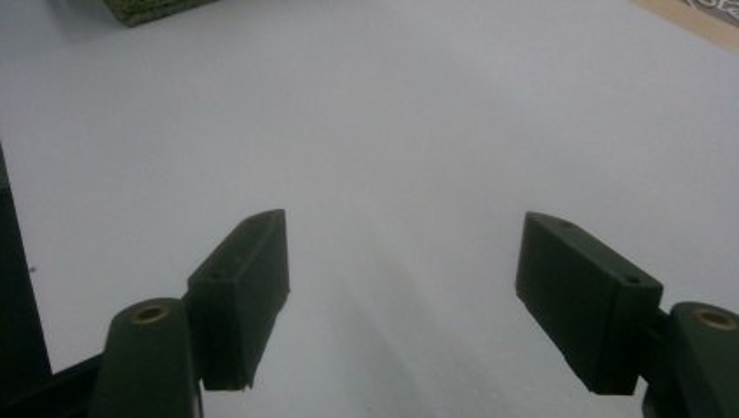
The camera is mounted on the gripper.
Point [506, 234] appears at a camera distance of 20.6 cm.
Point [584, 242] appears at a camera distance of 8.4 cm.
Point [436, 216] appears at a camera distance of 21.2 cm.
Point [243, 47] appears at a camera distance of 29.6 cm.
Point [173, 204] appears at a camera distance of 21.4 cm.
